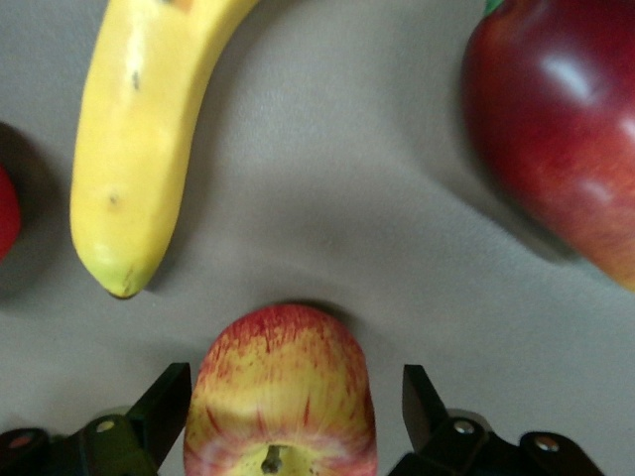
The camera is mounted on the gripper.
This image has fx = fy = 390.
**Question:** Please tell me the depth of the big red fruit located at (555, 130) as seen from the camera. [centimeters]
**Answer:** Close to 10.8 cm.

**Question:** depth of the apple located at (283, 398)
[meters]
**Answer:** Roughly 0.111 m from the viewpoint.

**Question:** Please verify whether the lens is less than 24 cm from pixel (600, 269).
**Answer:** Yes

